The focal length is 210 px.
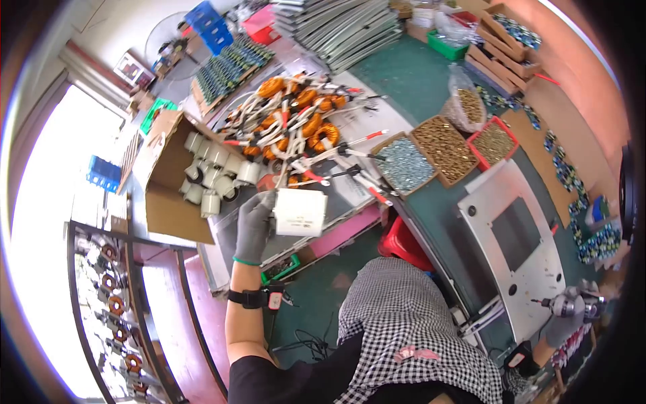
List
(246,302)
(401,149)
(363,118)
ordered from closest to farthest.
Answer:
(246,302)
(401,149)
(363,118)

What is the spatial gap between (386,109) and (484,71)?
1.721 feet

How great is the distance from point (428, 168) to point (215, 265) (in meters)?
0.845

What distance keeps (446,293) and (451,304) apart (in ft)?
0.145

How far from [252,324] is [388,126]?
0.663 m

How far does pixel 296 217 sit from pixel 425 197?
42.0 centimetres

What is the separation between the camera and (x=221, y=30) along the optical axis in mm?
1958

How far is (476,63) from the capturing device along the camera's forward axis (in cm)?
56.3

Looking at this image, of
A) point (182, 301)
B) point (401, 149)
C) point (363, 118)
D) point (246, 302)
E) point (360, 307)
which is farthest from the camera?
point (182, 301)

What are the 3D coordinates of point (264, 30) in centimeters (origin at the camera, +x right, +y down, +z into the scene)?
(-33.1, -98.4, 93.2)

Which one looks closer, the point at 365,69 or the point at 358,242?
the point at 365,69

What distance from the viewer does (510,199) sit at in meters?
0.344

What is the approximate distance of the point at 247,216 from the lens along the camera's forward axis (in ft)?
1.126

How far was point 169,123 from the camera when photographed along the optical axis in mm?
568

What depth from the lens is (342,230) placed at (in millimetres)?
1003

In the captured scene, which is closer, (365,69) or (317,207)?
(317,207)

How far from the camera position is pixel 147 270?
43.93 inches

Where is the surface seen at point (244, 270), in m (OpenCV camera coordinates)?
(-0.131, 0.133, 0.326)

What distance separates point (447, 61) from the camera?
649 mm

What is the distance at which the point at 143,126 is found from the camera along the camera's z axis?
1.547 m

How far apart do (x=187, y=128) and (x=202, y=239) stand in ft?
1.539

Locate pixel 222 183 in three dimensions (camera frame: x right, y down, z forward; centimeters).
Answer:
(-36.9, -3.7, 72.9)

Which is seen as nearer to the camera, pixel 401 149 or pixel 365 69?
pixel 401 149
